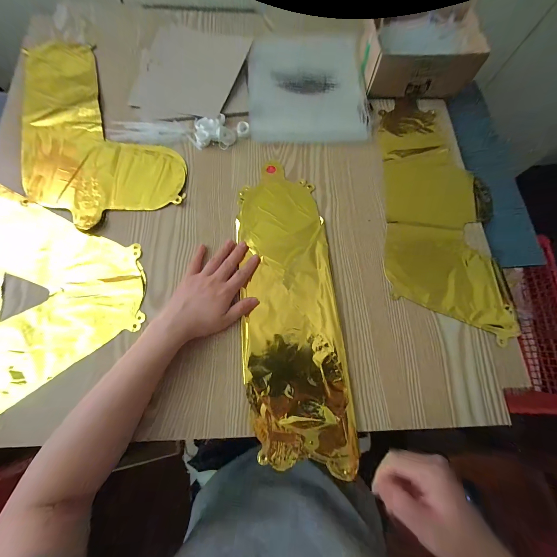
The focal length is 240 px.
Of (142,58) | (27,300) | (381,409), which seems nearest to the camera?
(381,409)

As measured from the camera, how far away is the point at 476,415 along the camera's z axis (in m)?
0.31

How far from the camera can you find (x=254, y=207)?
15.19 inches

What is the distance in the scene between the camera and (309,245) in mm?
366

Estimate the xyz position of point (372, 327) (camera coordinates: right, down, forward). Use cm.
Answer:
(13.2, 6.8, 33.5)

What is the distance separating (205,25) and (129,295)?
0.60 m

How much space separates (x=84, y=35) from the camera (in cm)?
49.5

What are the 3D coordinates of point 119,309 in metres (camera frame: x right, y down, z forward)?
(-0.220, 0.043, 0.332)

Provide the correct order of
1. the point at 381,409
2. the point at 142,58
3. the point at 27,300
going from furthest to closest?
the point at 142,58
the point at 27,300
the point at 381,409

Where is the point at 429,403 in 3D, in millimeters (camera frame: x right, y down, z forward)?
(193, 160, 308)

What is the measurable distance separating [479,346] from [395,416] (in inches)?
6.04

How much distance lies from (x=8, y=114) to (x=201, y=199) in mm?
382

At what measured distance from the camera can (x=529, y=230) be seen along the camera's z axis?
397mm

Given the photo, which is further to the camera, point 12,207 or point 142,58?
point 142,58

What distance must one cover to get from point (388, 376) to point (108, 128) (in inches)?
23.55

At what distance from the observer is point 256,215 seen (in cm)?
38.2

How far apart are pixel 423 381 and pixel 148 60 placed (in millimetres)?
733

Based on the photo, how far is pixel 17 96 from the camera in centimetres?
43.3

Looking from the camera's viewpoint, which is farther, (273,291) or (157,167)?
(157,167)

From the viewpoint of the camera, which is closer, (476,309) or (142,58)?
(476,309)

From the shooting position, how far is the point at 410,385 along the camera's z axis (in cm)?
31.6

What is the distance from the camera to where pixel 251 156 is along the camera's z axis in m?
0.41

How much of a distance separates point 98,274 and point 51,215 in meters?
0.13
